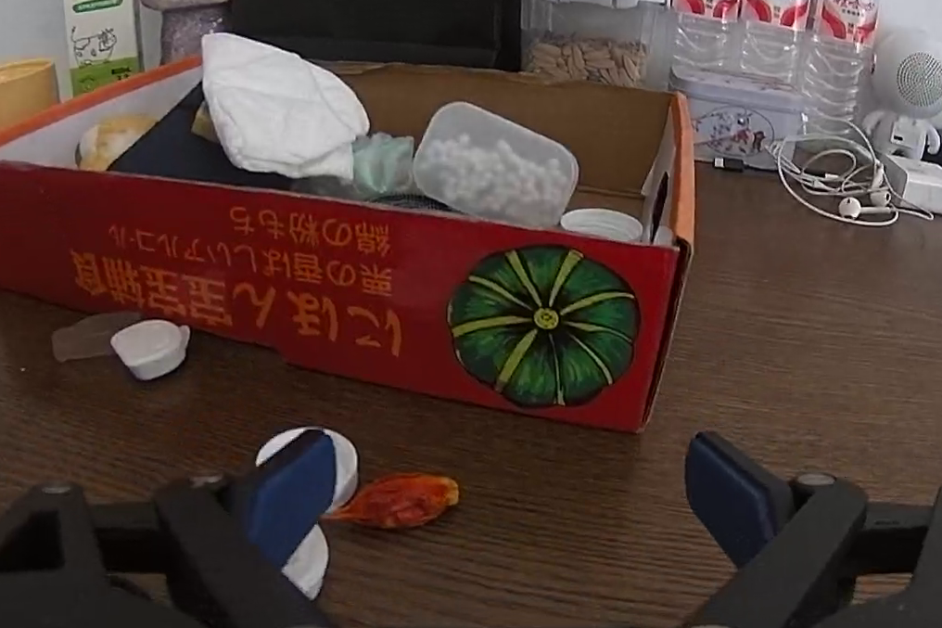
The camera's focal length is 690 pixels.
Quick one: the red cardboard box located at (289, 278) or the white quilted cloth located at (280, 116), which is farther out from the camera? the white quilted cloth
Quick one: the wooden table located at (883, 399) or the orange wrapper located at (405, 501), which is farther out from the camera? the wooden table
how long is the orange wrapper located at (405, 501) 1.3 inches
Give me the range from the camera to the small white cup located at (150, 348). 9.0 inches
